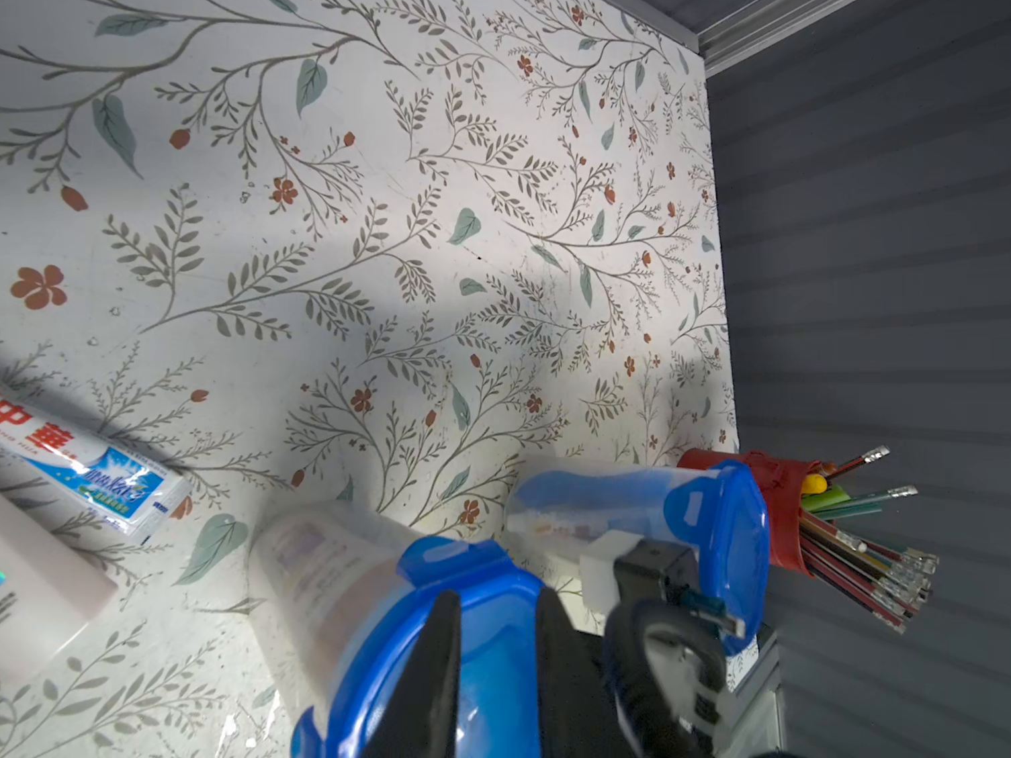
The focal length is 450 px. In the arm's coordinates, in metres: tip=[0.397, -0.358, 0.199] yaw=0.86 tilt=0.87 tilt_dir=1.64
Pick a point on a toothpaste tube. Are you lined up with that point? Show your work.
Toothpaste tube: at (124, 485)
Where the gripper would land if it went straight down: (268, 488)
Error right in the image ≈ -0.058 m
Error up in the image ≈ 0.008 m
Image right, in the arm's axes = (cos(yaw), sin(yaw)) = (cos(0.86), sin(0.86)) = (0.652, 0.758)
Image up, in the arm's axes = (-sin(yaw), cos(yaw)) = (-0.758, 0.652)
Move = error right · image right + error up · image up = -0.058 · (0.652, 0.758) + 0.008 · (-0.758, 0.652) = (-0.044, -0.039) m
Goal = tip + move = (0.397, -0.358) + (-0.044, -0.039) = (0.353, -0.397) m
Length of the move = √((-0.044)² + (-0.039)²) = 0.059 m
Lined up (within 0.02 m)? 0.059 ≥ 0.02, so no
